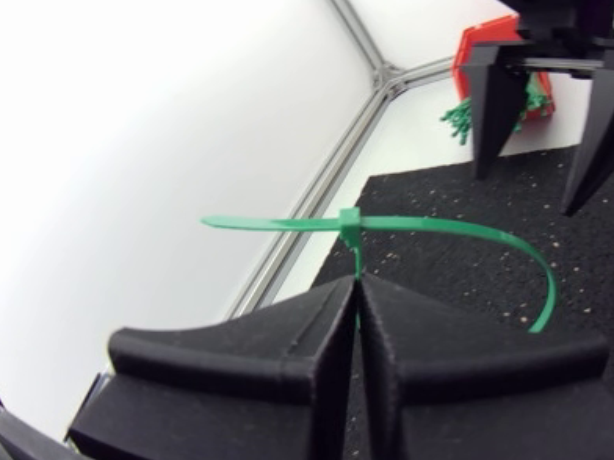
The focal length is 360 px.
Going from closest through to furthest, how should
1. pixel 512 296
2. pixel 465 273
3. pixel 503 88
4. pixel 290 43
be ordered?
1. pixel 503 88
2. pixel 512 296
3. pixel 465 273
4. pixel 290 43

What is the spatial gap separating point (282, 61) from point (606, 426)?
73.3cm

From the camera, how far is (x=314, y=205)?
649 millimetres

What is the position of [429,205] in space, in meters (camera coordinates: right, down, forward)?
(0.172, -0.032, 0.475)

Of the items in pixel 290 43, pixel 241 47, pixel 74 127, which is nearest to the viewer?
pixel 74 127

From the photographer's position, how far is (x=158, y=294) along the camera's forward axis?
49.4 centimetres

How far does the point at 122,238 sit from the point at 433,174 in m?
0.472

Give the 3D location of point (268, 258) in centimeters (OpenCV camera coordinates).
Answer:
(-6.5, 4.9, 59.7)

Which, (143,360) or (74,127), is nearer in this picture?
(143,360)

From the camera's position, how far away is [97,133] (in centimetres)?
42.9

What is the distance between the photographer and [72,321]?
39.9 centimetres

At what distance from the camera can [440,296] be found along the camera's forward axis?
0.367 meters

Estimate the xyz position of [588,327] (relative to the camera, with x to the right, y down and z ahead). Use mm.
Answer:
(239, 96, 231)

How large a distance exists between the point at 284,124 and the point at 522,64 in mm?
526

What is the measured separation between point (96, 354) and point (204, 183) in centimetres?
31.6

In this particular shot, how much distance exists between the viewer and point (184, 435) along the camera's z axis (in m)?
0.034

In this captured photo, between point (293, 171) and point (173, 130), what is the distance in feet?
0.824

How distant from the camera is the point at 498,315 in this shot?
0.305 meters

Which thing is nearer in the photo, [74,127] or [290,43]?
[74,127]

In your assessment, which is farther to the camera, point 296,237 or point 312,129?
point 312,129

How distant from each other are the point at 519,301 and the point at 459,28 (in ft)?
2.153

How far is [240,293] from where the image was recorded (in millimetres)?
575

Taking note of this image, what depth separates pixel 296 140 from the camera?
0.682 m
